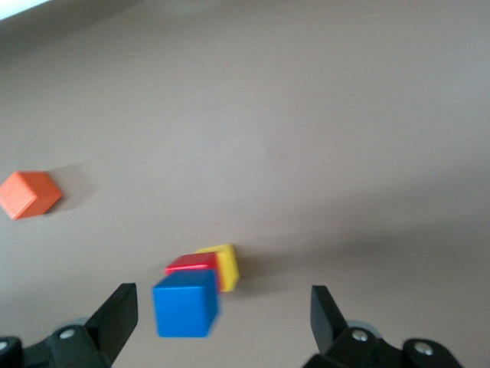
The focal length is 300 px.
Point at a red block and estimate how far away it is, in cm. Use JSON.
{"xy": [193, 265], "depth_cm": 31.6}
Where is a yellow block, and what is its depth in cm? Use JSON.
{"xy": [226, 265], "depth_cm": 36.8}
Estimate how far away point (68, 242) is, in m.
0.45
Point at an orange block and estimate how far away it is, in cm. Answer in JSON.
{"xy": [28, 194], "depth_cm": 40.0}
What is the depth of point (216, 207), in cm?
40.9
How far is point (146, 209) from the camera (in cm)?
42.5
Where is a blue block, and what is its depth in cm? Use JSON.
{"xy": [184, 303], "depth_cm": 26.5}
